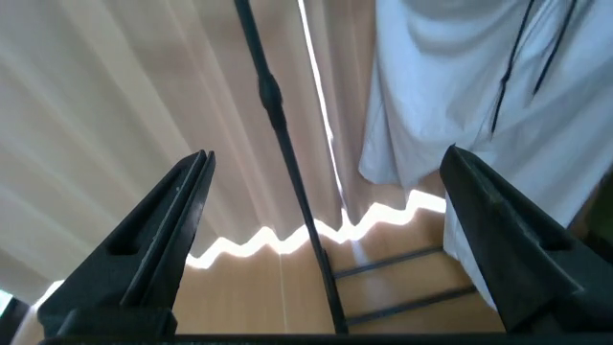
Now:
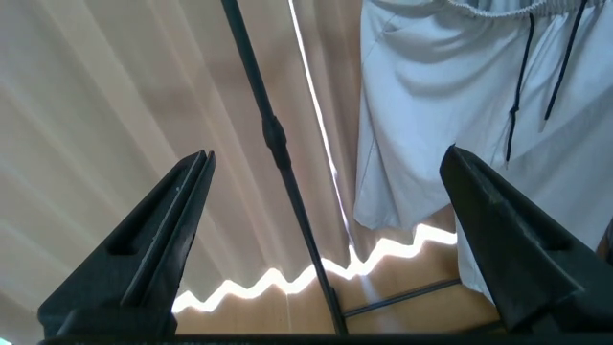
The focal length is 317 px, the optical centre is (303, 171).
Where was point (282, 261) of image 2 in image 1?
[274, 219]
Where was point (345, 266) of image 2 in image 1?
[336, 229]
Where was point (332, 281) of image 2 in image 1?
[325, 244]
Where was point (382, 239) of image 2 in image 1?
[375, 203]
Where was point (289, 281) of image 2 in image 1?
[281, 239]
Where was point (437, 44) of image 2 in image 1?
[446, 1]
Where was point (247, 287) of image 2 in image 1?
[240, 244]
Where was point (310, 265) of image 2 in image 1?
[303, 227]
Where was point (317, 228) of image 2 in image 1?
[311, 192]
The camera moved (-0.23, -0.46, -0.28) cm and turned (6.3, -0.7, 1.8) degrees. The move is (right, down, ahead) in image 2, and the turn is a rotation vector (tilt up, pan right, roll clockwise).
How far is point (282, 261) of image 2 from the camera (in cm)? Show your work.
In image 1: (274, 219)
Lens distortion: small
With the camera's turn undone = (274, 219) rotated by (-6.3, 0.7, -1.8) degrees = (279, 256)
Shift in y = 256 - 261 = -5 px, too small to triangulate
Depth: about 117.6 cm
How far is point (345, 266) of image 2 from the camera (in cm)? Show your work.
In image 1: (336, 229)
Lens distortion: small
With the camera's turn undone = (336, 229) rotated by (-6.3, 0.7, -1.8) degrees = (343, 265)
Shift in x = 343 - 345 = -2 px, too small to triangulate
Depth: about 121.6 cm
